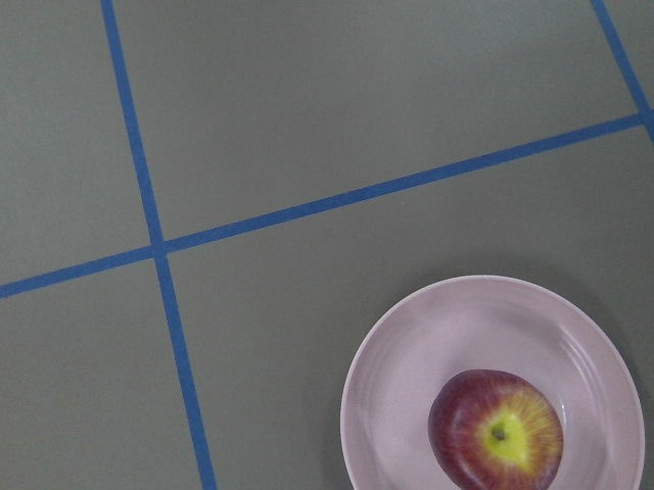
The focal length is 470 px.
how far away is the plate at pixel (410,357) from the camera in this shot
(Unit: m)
0.347 metres from the camera.
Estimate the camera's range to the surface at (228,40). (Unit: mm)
Approximately 405 millimetres.
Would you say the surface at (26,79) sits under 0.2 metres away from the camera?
No.
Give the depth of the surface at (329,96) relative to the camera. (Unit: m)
Around 0.393 metres.
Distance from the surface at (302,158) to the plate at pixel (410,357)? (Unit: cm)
They're about 17.6 centimetres apart.
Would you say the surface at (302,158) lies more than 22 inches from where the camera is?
No.
